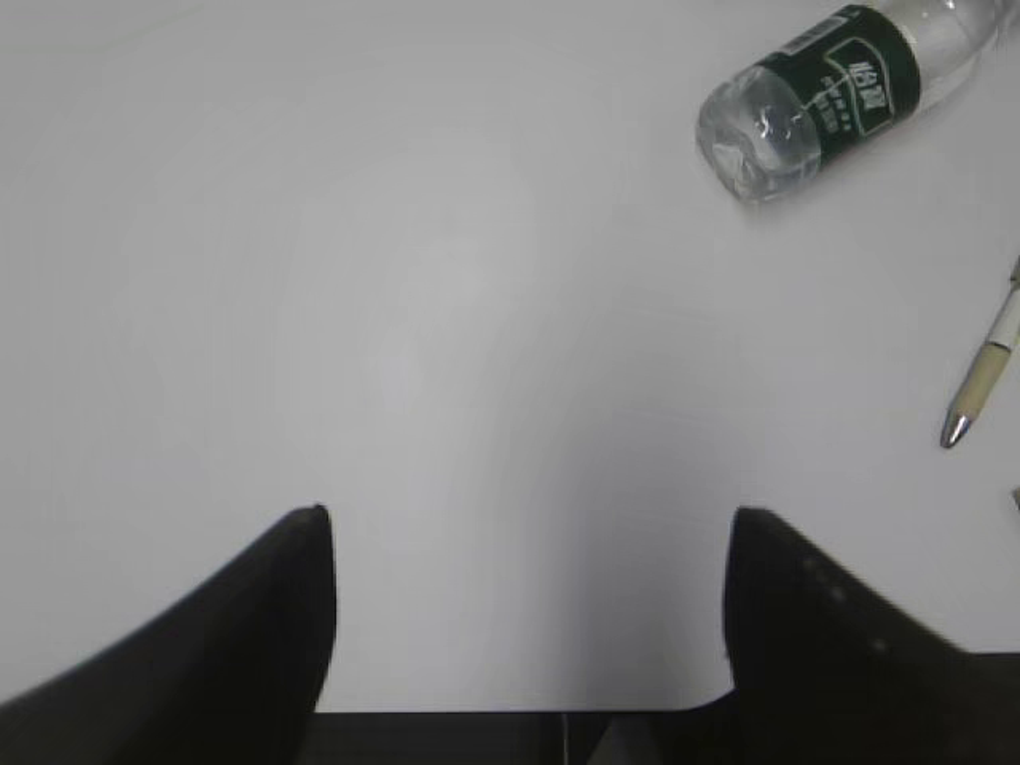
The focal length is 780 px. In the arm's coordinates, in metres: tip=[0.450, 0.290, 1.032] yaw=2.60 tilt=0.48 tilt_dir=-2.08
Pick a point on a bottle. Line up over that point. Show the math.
Bottle: pixel (869, 67)
Going straight down, the gripper lands at: (524, 488)
Gap right in the picture ~ 0.140 m
Gap up in the picture ~ 0.179 m
Picture right, in the arm's axes = (cos(yaw), sin(yaw)) = (cos(2.60), sin(2.60)) = (-0.857, 0.516)
Picture up, in the arm's axes = (-sin(yaw), cos(yaw)) = (-0.516, -0.857)
Move = gap right * picture right + gap up * picture up = 0.140 * (-0.857, 0.516) + 0.179 * (-0.516, -0.857) = (-0.212, -0.081) m
Target = tip + move = (0.450, 0.290) + (-0.212, -0.081) = (0.238, 0.209) m
Length of the move = sqrt((-0.212)**2 + (-0.081)**2) = 0.227 m
Already lined up (within 0.02 m)? 0.227 >= 0.02, so no
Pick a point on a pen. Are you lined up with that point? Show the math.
Pen: pixel (1004, 335)
Going straight down, the gripper lands at: (524, 488)
Gap right in the picture ~ 0.220 m
Gap up in the picture ~ 0.075 m
Picture right, in the arm's axes = (cos(yaw), sin(yaw)) = (cos(2.60), sin(2.60)) = (-0.857, 0.516)
Picture up, in the arm's axes = (-sin(yaw), cos(yaw)) = (-0.516, -0.857)
Move = gap right * picture right + gap up * picture up = 0.220 * (-0.857, 0.516) + 0.075 * (-0.516, -0.857) = (-0.227, 0.049) m
Target = tip + move = (0.450, 0.290) + (-0.227, 0.049) = (0.223, 0.339) m
Length of the move = sqrt((-0.227)**2 + 0.049**2) = 0.232 m
Lined up (within 0.02 m)? 0.232 >= 0.02, so no
